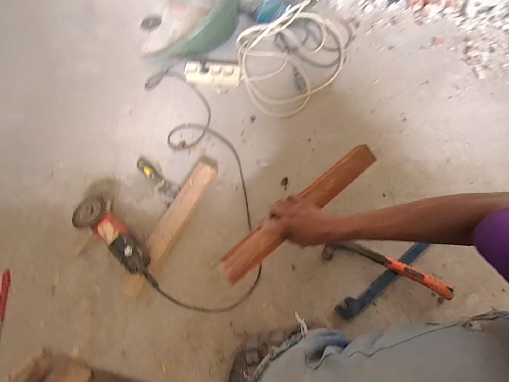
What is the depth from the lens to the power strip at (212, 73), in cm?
89.5
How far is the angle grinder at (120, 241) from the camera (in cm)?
66.6
